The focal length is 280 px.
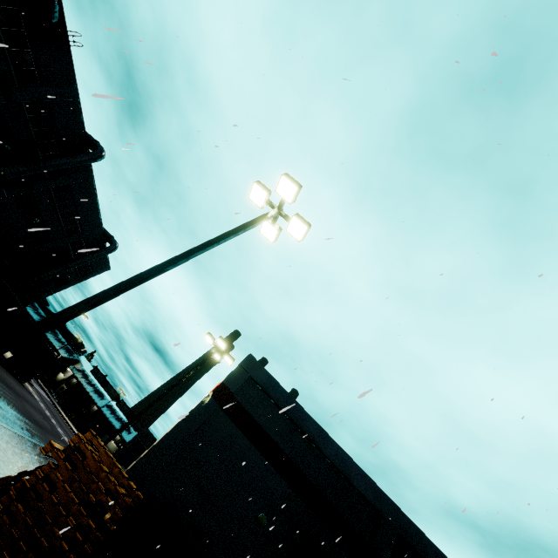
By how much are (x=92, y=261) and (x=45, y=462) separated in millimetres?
28259

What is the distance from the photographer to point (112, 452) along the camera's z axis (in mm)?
66312

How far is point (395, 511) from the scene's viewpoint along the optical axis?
1505 cm

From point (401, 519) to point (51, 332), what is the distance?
8242 centimetres

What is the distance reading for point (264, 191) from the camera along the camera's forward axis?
9.12 metres

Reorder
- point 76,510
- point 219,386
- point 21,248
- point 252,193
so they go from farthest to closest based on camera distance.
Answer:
point 21,248 → point 219,386 → point 252,193 → point 76,510

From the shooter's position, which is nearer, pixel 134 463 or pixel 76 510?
pixel 76 510

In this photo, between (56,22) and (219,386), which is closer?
(219,386)

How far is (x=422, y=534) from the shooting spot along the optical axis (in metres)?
14.8

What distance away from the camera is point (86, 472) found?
604 cm

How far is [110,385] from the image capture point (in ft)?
251

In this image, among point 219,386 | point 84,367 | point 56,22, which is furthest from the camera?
point 84,367

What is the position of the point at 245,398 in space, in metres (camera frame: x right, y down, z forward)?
(-1.95, 6.91, 16.20)

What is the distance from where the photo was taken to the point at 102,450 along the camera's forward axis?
20.8ft

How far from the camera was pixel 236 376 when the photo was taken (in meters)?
16.6

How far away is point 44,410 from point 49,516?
40129 mm

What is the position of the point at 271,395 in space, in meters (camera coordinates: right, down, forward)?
(-0.44, 6.90, 16.53)

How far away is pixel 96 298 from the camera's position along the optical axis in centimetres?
544

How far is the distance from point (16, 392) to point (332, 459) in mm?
28696

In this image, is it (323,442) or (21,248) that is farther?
(21,248)

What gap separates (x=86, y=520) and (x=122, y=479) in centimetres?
80

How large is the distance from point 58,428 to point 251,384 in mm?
35256

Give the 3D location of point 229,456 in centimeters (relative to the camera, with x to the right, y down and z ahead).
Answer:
(-251, 906, 1424)
